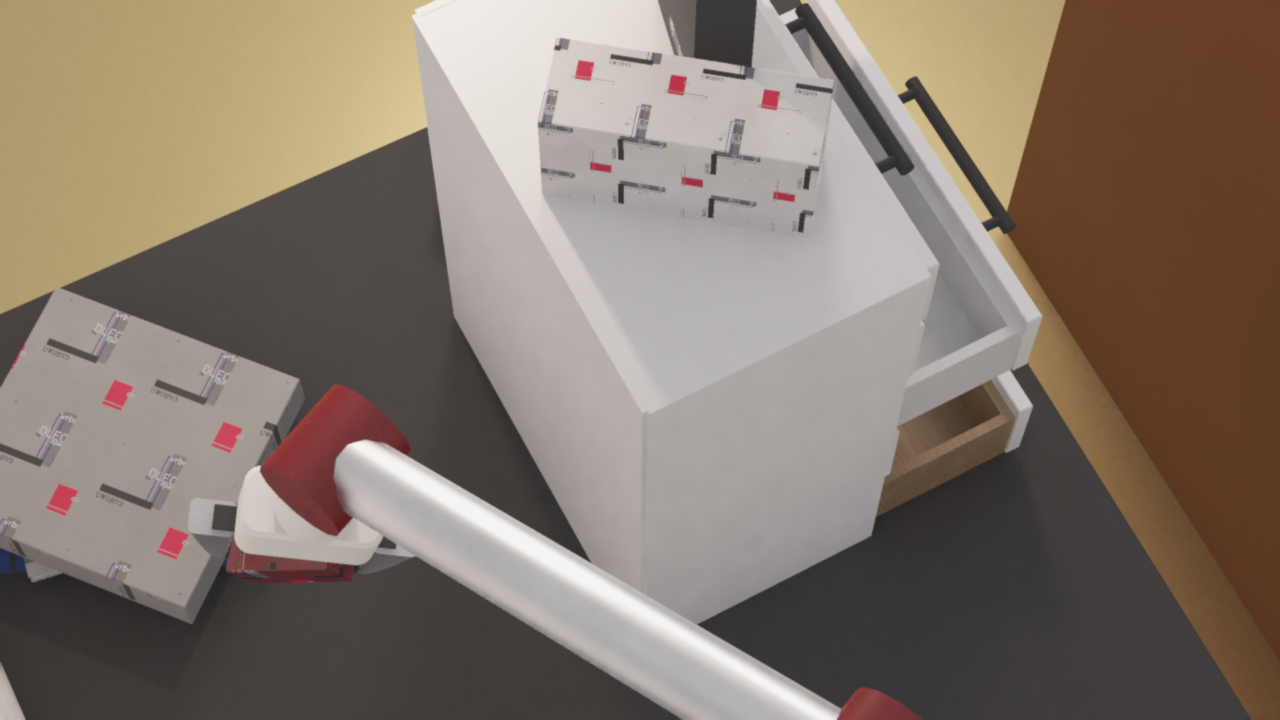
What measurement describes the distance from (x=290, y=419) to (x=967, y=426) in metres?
0.53

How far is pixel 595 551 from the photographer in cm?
200.8

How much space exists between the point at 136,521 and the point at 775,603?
487mm

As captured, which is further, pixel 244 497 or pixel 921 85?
pixel 921 85

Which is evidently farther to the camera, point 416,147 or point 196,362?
point 416,147

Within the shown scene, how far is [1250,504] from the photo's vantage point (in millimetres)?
2740

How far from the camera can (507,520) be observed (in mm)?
1506

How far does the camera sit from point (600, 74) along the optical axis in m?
1.60

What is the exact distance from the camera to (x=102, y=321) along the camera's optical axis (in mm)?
2062

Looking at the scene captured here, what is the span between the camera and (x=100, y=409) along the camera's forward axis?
2032mm

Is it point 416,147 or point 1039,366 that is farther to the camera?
point 1039,366

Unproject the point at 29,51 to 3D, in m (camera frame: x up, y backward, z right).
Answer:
(0.366, -3.159, -0.723)

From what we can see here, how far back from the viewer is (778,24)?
1.73m

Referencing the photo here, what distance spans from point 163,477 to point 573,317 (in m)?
0.47

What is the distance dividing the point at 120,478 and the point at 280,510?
36.5cm

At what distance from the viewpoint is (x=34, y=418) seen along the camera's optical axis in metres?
2.03

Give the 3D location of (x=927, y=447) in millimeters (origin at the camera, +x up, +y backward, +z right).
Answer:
(-68, -2083, 225)

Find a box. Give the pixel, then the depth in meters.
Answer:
(683, 136), 1.581 meters
